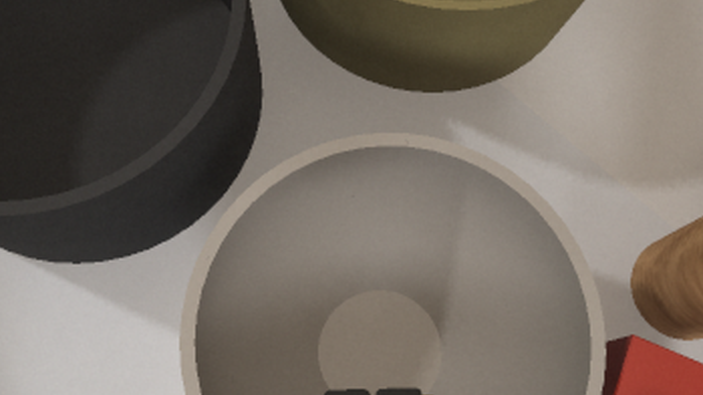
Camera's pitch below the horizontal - 74 deg
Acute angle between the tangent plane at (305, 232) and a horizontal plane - 59 deg
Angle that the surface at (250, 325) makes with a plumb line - 33 deg
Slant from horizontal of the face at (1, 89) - 0 deg
